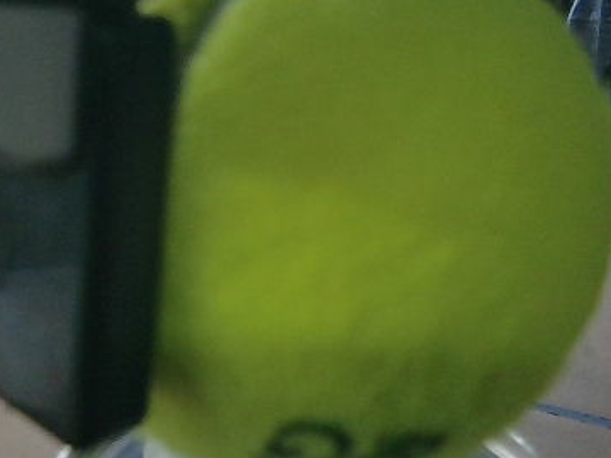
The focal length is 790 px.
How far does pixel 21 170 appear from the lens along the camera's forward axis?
0.283ft

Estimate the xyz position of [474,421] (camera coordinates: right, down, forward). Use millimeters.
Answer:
(24, 28, 118)

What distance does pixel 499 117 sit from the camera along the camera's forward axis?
10.5cm

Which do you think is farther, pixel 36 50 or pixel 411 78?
pixel 411 78

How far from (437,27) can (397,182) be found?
0.020 m

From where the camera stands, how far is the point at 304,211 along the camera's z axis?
9.8cm

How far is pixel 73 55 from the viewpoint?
0.259ft

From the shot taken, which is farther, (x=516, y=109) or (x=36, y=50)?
(x=516, y=109)

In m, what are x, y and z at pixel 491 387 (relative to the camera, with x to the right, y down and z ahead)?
(0.026, 0.022, 0.115)

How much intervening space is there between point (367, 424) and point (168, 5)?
0.061 m

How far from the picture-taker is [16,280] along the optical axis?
0.309ft

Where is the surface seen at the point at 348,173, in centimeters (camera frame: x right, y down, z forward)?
(0.5, -0.7, 9.9)

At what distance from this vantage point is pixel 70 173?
8.5 centimetres

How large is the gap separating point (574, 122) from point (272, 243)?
0.150 ft

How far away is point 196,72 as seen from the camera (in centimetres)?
9.5

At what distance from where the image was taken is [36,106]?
0.081 m

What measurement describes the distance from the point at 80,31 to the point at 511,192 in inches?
2.34

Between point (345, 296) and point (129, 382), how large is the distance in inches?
1.14

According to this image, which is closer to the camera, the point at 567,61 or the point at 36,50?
the point at 36,50

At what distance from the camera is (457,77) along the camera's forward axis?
0.102 metres

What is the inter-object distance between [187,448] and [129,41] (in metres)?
0.060
